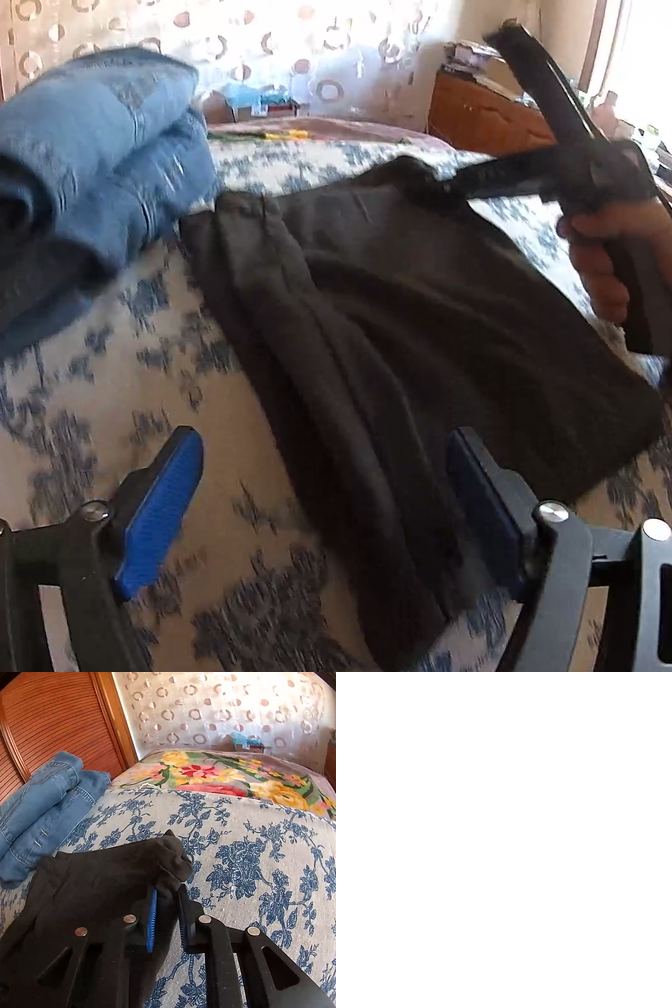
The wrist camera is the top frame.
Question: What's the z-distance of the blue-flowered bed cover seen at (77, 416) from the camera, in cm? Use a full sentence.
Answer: The blue-flowered bed cover seen at (77, 416) has a depth from the camera of 14.2 cm.

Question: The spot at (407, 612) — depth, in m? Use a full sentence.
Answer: The spot at (407, 612) appears at a camera distance of 0.101 m.

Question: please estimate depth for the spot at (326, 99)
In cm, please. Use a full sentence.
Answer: The spot at (326, 99) lies at roughly 184.9 cm from the camera.

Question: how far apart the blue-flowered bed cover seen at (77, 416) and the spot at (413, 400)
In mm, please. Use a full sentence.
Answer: The distance separating the blue-flowered bed cover seen at (77, 416) and the spot at (413, 400) is roughly 146 mm.

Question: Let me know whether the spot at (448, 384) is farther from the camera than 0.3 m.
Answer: no

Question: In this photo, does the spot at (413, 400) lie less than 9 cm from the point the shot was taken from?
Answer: no

